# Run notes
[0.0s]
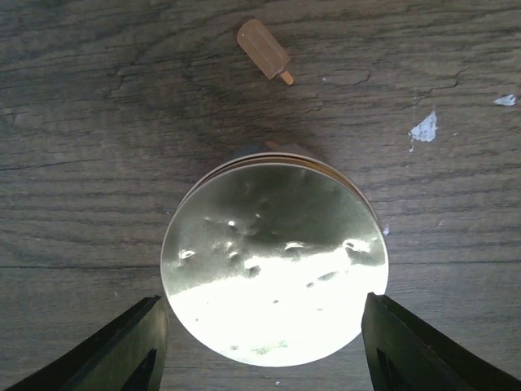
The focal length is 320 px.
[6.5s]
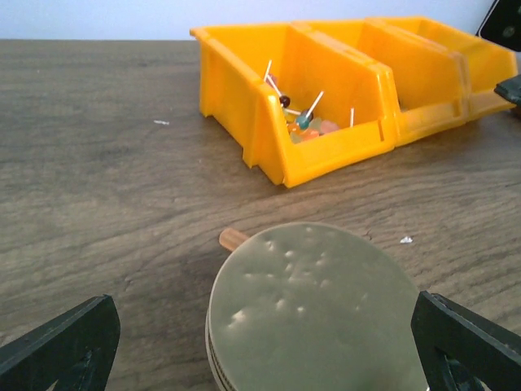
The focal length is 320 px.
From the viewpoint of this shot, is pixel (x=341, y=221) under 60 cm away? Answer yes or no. Yes.
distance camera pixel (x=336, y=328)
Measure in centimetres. 11.0 cm.
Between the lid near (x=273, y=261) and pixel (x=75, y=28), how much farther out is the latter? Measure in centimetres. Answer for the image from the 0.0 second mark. 4.2 cm.
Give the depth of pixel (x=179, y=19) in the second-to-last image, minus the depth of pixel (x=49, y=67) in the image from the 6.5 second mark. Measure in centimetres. -22.2 cm.
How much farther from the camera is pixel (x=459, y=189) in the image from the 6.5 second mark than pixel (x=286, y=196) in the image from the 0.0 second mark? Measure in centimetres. 19.1 cm.
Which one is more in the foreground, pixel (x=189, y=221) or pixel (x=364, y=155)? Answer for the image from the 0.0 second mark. Pixel (x=189, y=221).
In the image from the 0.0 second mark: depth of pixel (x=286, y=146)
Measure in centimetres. 16.7 cm.
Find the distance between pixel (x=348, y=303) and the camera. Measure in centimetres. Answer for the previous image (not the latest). 11.6 cm.
